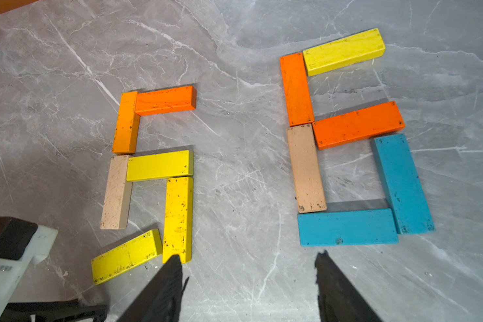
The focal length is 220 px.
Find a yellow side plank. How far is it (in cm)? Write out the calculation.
Location: (177, 218)
Edge pixels: (164, 219), (192, 220)
Apparent size = √((192 − 164)² + (220 − 219)²) = 28 px
Physical size ≈ 3.5 cm
Depth = focal length × physical size / apparent size = 220 × 3.5 / 28 = 27.5 cm
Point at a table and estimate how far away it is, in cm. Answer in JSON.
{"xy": [248, 19], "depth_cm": 33.6}
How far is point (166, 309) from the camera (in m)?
0.079
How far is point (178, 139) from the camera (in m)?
0.310
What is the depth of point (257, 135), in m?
0.283
